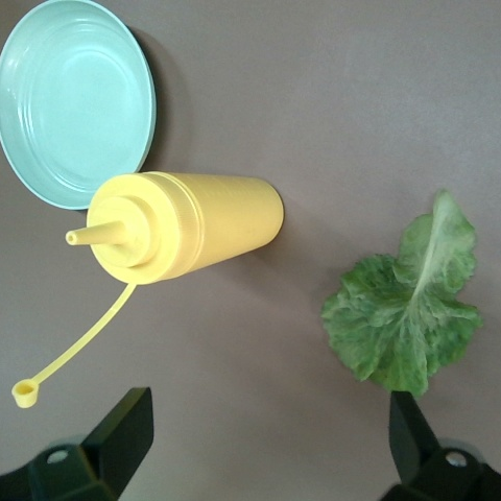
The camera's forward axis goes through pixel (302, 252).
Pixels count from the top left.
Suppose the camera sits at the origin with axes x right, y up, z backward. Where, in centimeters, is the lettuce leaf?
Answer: (7.7, -5.8, -33.0)
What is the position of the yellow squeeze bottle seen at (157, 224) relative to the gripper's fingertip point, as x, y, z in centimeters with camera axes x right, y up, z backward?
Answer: (-6.5, 7.4, -4.6)
